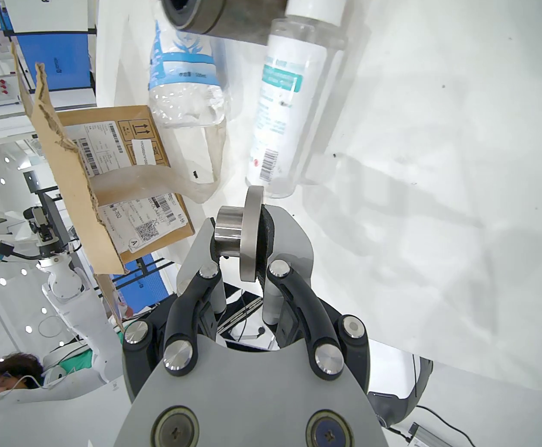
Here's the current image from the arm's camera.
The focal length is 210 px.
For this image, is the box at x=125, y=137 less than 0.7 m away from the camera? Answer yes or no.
yes

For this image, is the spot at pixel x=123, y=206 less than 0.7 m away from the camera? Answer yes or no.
yes

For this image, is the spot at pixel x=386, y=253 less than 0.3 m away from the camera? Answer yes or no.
yes

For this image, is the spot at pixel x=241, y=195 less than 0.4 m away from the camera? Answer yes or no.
yes

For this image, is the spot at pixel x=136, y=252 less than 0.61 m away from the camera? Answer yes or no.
yes

